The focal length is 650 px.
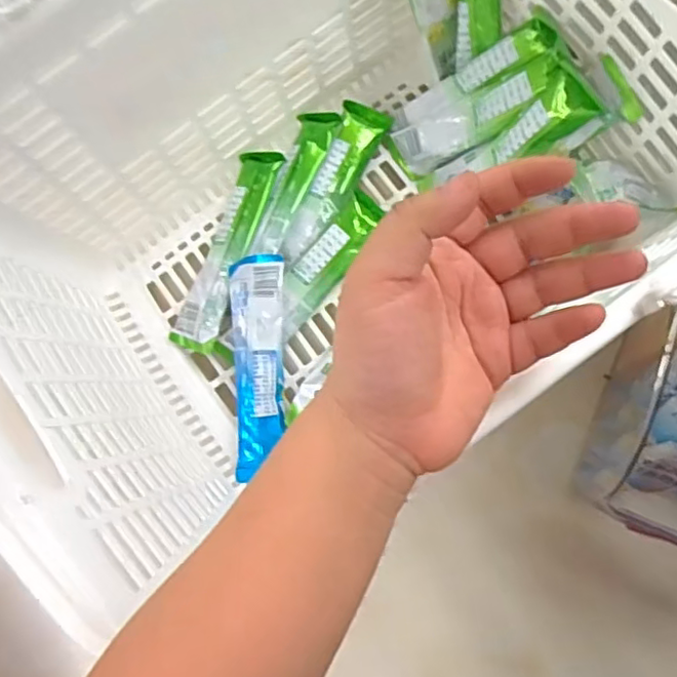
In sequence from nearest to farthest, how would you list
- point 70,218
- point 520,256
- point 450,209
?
point 450,209
point 520,256
point 70,218

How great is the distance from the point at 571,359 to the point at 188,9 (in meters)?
0.29

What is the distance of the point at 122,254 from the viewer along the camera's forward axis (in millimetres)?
525

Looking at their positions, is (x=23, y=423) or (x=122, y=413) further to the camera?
(x=122, y=413)

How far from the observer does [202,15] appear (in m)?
0.39

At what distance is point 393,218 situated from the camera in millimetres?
213

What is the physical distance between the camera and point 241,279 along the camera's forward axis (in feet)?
1.60

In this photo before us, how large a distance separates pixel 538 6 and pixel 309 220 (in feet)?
0.71

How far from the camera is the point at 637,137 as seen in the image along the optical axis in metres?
0.42

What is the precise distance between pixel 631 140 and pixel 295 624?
36.8cm

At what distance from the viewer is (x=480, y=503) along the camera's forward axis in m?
0.51

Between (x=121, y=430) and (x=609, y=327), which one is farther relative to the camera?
(x=121, y=430)

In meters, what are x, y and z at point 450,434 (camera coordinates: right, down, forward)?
(0.042, 0.036, 0.242)

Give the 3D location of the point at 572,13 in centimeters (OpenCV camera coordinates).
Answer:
(14.8, -20.5, 40.9)

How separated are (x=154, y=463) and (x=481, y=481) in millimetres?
250

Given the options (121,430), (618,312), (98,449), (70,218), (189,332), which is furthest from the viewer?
(189,332)

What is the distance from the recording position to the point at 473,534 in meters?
0.50

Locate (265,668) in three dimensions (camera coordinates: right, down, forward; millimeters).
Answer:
(-26, 115, 227)

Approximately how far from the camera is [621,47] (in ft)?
1.29

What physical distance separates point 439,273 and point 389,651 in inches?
13.33

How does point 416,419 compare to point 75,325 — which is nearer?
point 416,419

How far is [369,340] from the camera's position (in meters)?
0.22

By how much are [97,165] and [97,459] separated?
198mm
